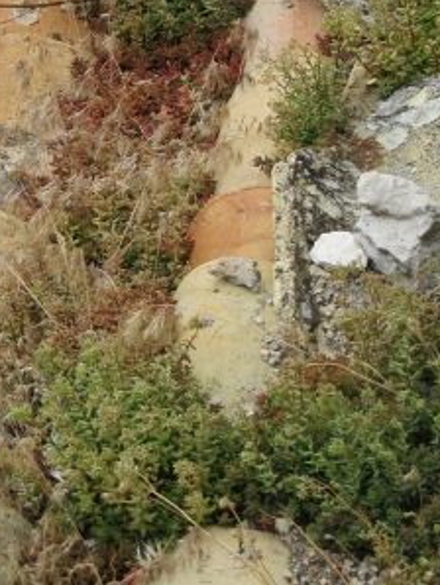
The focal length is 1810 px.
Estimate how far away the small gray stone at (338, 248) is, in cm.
628.1
